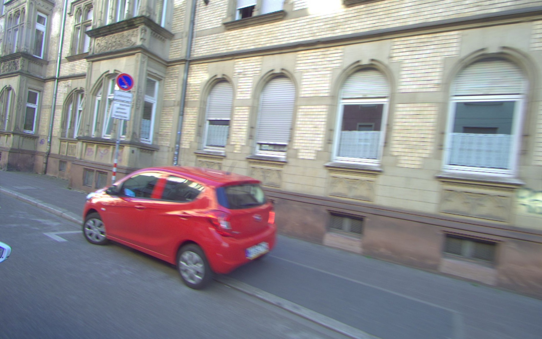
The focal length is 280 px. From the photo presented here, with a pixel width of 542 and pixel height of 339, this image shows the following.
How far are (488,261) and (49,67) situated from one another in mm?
18850

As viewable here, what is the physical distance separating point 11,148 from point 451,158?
17.8 metres

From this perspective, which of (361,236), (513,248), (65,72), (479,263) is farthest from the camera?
(65,72)

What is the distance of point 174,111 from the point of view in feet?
29.8

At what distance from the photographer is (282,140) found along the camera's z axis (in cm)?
733

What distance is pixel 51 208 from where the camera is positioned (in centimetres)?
684

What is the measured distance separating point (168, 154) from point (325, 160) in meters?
5.30

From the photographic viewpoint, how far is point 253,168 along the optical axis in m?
7.49

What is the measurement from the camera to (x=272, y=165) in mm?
7204

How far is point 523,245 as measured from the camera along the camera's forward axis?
15.0ft

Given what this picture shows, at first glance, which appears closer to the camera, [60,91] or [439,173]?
[439,173]

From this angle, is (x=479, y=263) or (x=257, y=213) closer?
(x=257, y=213)

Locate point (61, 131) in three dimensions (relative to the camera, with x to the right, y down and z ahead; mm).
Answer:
(-10005, -2081, 13220)

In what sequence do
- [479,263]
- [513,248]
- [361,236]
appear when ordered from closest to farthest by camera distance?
1. [513,248]
2. [479,263]
3. [361,236]

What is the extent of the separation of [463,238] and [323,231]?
2.63 m

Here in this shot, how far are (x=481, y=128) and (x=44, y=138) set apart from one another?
1911 centimetres

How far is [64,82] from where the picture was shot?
13.3 meters

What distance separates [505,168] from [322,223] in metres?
3.55

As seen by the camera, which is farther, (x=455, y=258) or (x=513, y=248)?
(x=455, y=258)

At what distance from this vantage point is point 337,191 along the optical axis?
636 centimetres

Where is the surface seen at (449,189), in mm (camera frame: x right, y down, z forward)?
(3330, 220, 5241)

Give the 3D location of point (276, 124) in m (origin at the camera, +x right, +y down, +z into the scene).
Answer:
(0.11, -1.36, 7.43)

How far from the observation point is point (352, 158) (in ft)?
21.1
